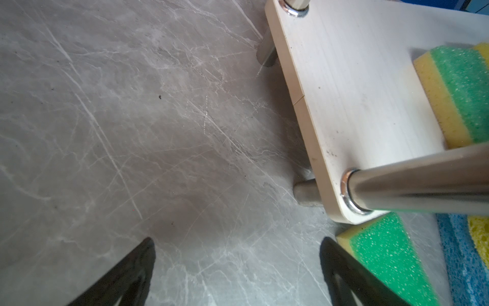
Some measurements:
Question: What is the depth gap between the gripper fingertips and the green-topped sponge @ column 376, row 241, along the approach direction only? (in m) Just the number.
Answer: 0.048

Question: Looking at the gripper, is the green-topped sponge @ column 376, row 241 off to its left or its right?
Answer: right

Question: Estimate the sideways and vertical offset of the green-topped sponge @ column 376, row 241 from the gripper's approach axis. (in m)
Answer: right 0.134, down 0.060

